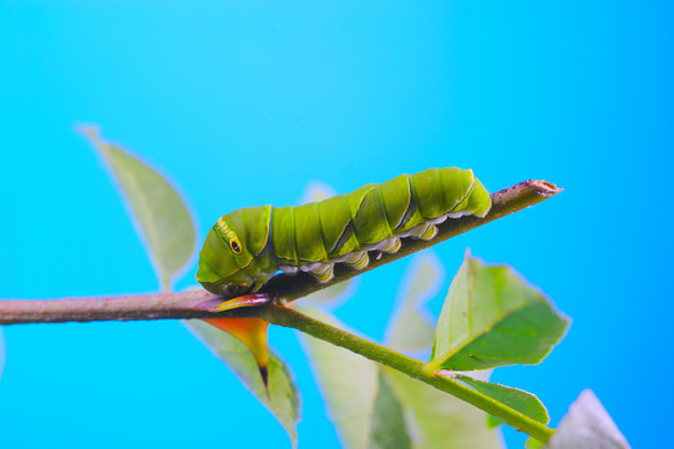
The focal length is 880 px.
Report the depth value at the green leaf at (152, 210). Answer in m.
Looks like 0.139 meters.
